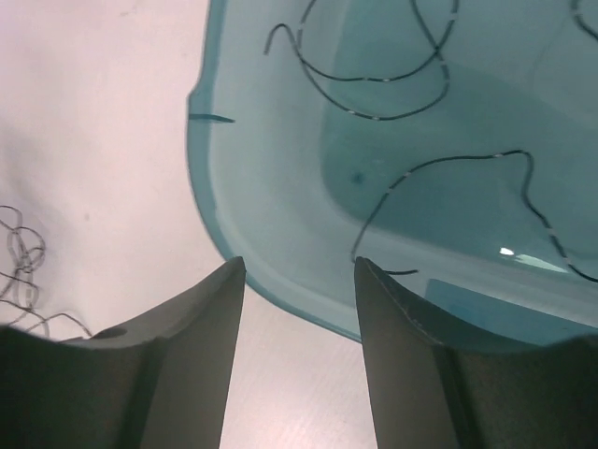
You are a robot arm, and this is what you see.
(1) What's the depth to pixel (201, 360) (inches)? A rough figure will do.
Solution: 3 inches
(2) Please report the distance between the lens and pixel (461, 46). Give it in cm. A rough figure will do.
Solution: 19 centimeters
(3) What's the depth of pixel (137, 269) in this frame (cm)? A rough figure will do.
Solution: 31 centimeters
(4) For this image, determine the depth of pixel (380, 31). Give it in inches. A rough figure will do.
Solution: 8 inches
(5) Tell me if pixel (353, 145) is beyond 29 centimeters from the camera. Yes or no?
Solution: No
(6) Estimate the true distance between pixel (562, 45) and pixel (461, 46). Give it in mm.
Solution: 46 millimeters
